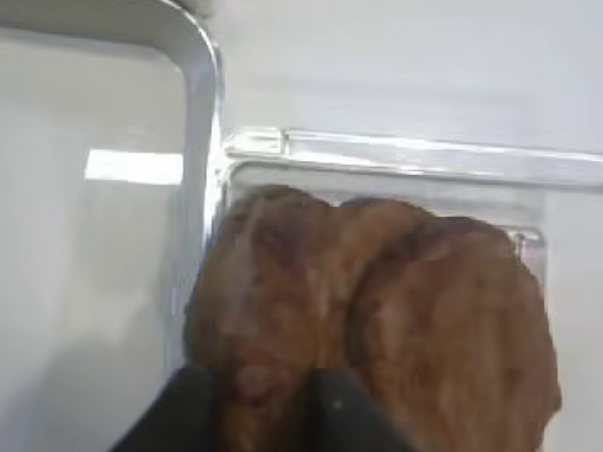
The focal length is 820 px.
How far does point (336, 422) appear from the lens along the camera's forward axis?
0.321ft

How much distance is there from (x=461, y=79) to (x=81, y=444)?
0.628 feet

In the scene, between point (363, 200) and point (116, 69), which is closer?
point (363, 200)

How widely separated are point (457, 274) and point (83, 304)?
0.126 meters

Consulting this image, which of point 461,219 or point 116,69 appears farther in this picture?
point 116,69

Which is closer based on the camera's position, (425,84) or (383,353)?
(383,353)

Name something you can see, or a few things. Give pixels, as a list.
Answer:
- patty [257,278]

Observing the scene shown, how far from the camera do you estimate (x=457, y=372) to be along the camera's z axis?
250 mm

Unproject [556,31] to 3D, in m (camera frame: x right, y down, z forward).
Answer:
(0.098, -0.075, 0.326)

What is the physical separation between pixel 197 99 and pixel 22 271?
0.085m

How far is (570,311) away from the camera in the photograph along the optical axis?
312mm

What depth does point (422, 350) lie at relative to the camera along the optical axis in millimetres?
238

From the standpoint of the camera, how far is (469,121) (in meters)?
0.315

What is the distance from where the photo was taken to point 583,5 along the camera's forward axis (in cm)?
32.9

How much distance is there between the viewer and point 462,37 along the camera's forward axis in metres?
0.318

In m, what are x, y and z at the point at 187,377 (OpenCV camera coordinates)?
(-0.016, 0.021, 0.112)

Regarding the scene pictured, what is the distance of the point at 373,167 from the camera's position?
25.8 cm

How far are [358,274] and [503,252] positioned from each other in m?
0.059
